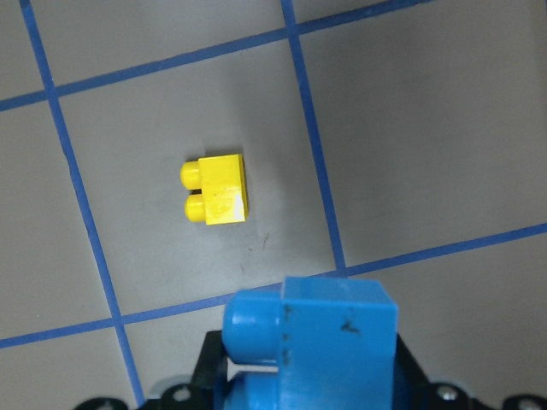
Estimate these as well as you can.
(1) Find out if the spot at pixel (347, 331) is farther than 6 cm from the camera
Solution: yep
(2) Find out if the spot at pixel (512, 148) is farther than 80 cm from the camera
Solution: nope
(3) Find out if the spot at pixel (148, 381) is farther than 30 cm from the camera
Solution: yep
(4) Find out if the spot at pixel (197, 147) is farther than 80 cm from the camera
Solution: nope
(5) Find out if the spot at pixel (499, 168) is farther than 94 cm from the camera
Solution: nope
